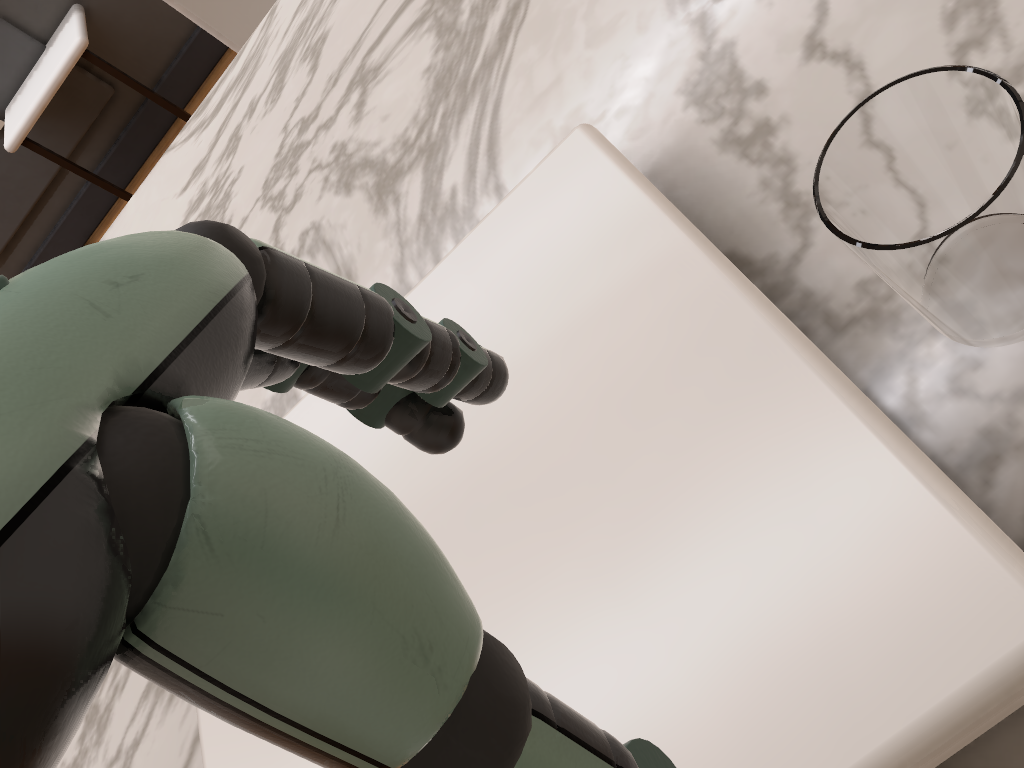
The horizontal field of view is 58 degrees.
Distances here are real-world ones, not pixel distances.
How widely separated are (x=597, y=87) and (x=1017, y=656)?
0.410 m

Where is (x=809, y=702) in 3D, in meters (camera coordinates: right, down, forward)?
(0.089, 0.096, 0.279)

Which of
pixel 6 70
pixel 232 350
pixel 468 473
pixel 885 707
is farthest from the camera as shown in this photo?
pixel 6 70

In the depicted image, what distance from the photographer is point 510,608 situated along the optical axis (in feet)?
1.204

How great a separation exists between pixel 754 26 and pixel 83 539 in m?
0.497

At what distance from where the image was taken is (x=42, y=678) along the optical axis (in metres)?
0.060

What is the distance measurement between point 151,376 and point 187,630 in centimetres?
2.3

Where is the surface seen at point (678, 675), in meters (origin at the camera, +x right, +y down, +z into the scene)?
(0.055, 0.097, 0.310)

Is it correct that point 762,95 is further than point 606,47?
No

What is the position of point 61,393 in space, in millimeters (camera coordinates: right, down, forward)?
(-35, 1, 73)

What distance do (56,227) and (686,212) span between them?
11.620 feet

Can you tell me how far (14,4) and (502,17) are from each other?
2.998m

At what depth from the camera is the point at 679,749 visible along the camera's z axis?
0.298 m

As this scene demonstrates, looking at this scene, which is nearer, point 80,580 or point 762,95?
point 80,580

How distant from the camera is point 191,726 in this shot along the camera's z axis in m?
0.595

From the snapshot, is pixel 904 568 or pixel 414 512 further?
pixel 414 512

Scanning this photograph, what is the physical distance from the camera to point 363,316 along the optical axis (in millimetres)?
140

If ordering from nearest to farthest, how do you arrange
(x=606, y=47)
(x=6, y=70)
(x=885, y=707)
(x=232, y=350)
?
(x=232, y=350) < (x=885, y=707) < (x=606, y=47) < (x=6, y=70)

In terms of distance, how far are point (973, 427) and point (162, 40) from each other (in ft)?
11.272

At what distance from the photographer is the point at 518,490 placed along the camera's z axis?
1.289 feet

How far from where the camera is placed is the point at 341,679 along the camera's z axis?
0.261ft

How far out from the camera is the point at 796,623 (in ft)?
0.960

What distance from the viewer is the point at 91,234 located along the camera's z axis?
3550 mm
